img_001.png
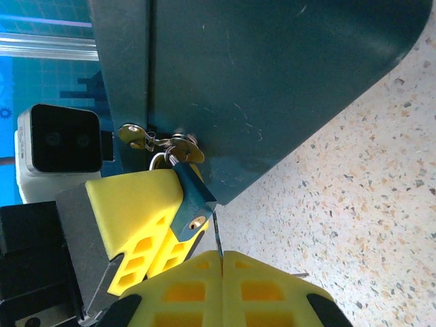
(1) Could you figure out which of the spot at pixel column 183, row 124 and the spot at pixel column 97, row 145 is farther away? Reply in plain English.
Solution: The spot at pixel column 97, row 145, it's more distant.
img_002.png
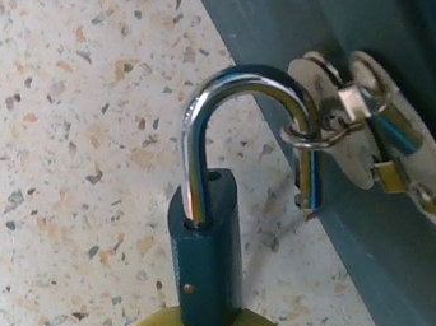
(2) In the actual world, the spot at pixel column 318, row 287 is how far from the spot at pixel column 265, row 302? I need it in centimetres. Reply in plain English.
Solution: Straight line: 1.4 cm.
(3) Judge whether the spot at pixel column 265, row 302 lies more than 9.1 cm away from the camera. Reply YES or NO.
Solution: YES
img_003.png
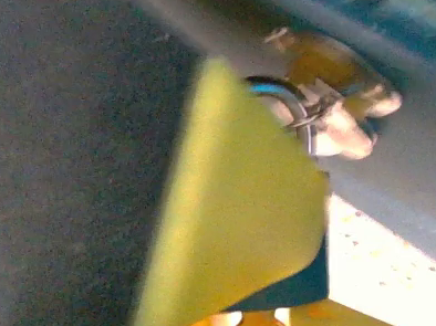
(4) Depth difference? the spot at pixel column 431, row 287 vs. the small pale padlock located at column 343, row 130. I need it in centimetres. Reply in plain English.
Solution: Around 5.9 cm, I think.
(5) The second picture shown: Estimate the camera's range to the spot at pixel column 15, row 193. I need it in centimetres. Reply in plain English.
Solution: Its depth is about 10.9 cm.
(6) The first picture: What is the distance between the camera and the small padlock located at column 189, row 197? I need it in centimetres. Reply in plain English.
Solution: It's 10.8 cm away.
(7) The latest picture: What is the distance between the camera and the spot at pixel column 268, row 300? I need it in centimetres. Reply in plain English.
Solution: Estimated at 7.4 cm.
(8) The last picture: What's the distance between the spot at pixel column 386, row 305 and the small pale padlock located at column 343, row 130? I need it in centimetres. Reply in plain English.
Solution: I get 9.1 cm.
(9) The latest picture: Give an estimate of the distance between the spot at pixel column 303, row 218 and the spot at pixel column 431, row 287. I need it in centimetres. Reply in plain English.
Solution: The distance is about 10.0 cm.
